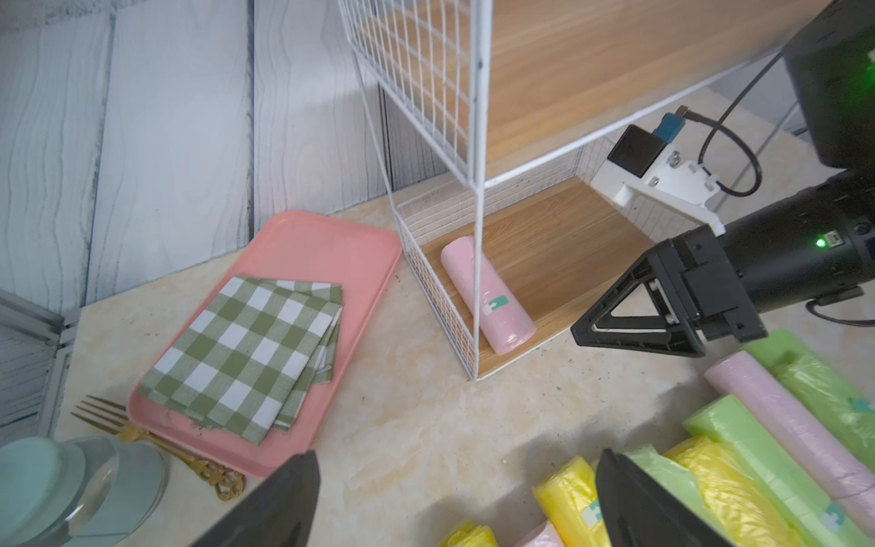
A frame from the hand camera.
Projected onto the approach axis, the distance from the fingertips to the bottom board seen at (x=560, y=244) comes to 32.7 cm.
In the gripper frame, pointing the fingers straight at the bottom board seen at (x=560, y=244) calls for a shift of 15.0 cm right and 4.5 cm down.
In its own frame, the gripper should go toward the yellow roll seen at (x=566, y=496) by 9.1 cm right and 15.1 cm down.
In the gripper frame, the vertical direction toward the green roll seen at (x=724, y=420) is down.
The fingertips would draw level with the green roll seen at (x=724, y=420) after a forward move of 12.4 cm.
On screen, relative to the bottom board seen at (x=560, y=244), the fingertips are lower.
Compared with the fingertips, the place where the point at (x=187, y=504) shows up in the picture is lower.
